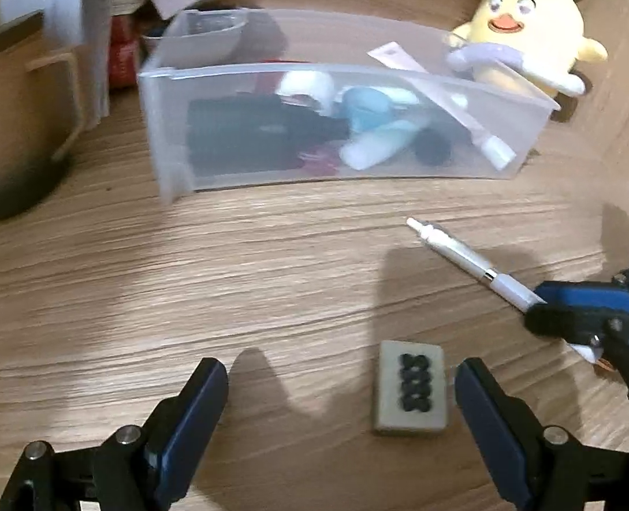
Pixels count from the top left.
The bin at <342, 128> or the table at <111, 301>: which one is farther away from the camera?
A. the bin B. the table
Answer: A
the camera and the small tile at <409, 388> more than 67 mm apart?
A. Yes B. No
Answer: A
quick q: the spot at <79, 143> farther from cam than the spot at <291, 449>?
A. No B. Yes
Answer: B
I need to know which of the spot at <575, 7> and the spot at <347, 141> is farther from the camera.
A. the spot at <347, 141> B. the spot at <575, 7>
Answer: B
Let me know the depth of the spot at <216, 211>.
A. 334 mm B. 187 mm
Answer: B
please estimate depth for the spot at <514, 218>
A. 21 mm B. 212 mm C. 45 mm D. 98 mm
Answer: B
Where along the depth axis is the spot at <562, 206>, counting from the camera?
A. 461 mm B. 232 mm
Answer: B
What's the length of the vector from the bin at <342, 128> to the small tile at <409, 388>?
A. 444 mm B. 135 mm C. 245 mm
Answer: B
